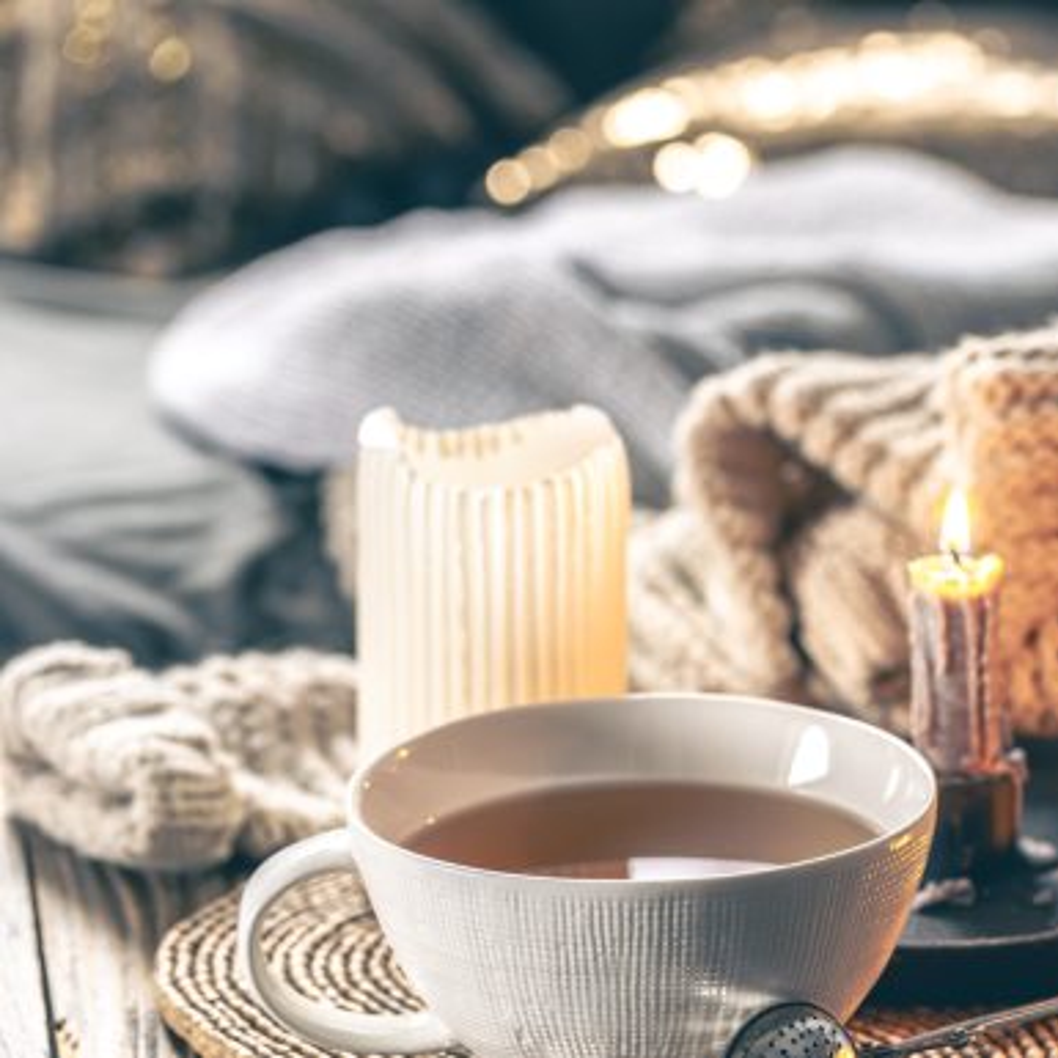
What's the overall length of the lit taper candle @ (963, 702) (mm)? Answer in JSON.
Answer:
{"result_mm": 82}
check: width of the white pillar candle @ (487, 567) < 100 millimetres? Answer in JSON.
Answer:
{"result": true}
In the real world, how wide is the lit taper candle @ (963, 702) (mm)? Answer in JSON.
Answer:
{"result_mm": 19}
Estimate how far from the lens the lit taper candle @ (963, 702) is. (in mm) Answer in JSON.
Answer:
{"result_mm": 851}
